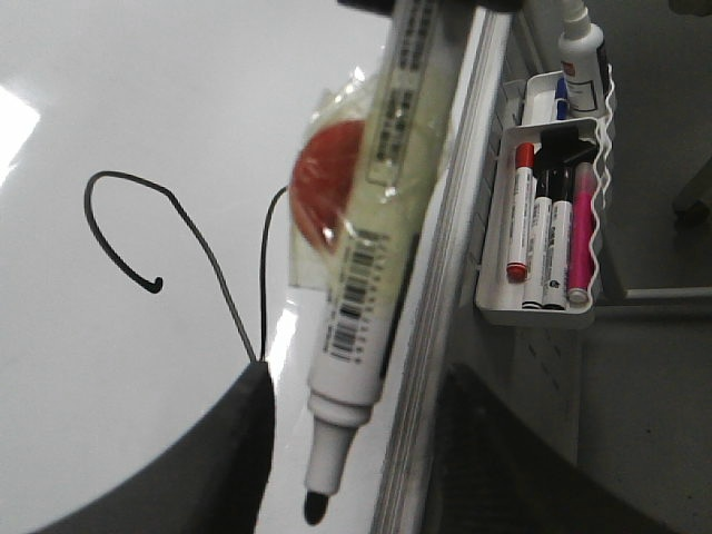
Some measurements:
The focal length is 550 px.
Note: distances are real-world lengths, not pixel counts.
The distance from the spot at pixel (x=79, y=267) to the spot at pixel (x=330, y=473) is 17.7 centimetres.
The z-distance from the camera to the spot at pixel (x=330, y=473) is 10.4 centimetres.
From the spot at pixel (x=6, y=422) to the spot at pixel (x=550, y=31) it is 58.5 centimetres.
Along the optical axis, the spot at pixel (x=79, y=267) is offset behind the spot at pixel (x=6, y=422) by 3.2 centimetres.
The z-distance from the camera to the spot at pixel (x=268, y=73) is 31.3 centimetres.
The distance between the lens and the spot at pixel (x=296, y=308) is 25.8 centimetres.
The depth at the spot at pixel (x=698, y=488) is 88.0 centimetres.
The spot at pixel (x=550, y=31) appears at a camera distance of 58.6 centimetres.
